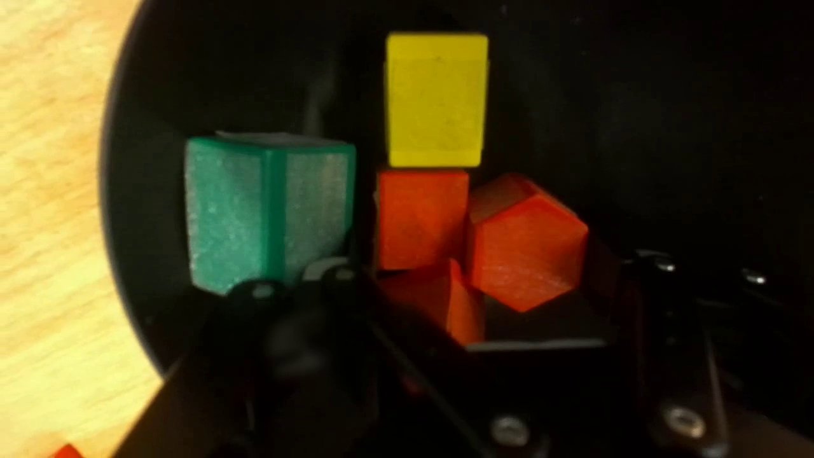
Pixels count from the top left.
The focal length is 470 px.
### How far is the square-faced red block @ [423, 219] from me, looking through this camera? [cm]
14.6 cm.

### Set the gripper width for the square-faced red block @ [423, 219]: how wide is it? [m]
0.028 m.

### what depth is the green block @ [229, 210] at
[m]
0.125 m.

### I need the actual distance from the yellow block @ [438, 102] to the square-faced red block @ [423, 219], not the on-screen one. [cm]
3.6 cm.

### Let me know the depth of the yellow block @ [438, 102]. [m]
0.130 m.

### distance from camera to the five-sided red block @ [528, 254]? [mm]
143 mm.

